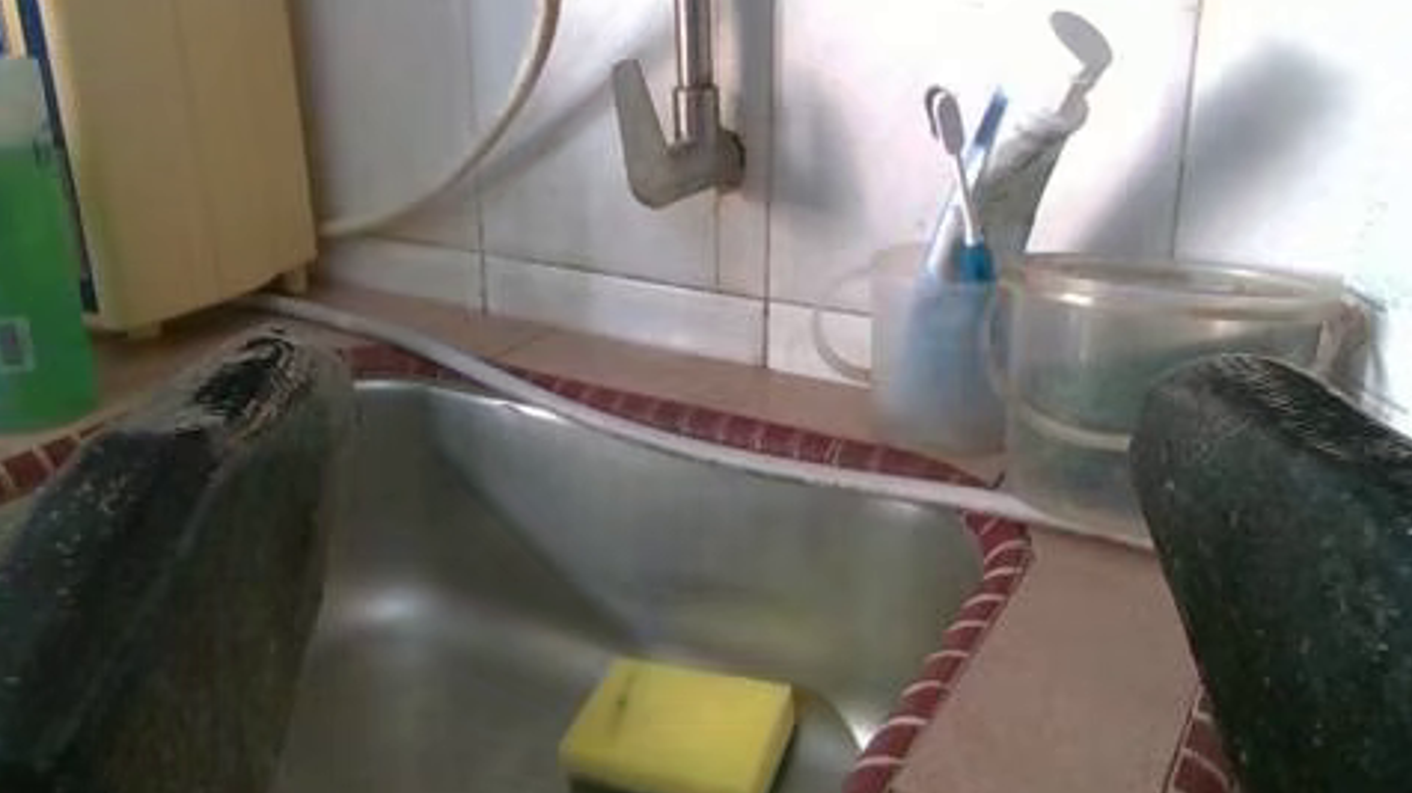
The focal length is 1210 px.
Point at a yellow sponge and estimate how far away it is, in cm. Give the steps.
Position in the image: (688, 738)
Opposite edges: (587, 704), (781, 761)
Size in pixels = √((781 − 587)² + (761 − 704)²) = 202 px
Real size ≈ 9.4 cm
Distance from the camera = focal length × real size / size in pixels = 1210 × 9.4 / 202 = 56.3 cm
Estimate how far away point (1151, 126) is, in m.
0.49
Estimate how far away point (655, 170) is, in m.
0.55
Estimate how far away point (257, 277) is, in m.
0.70
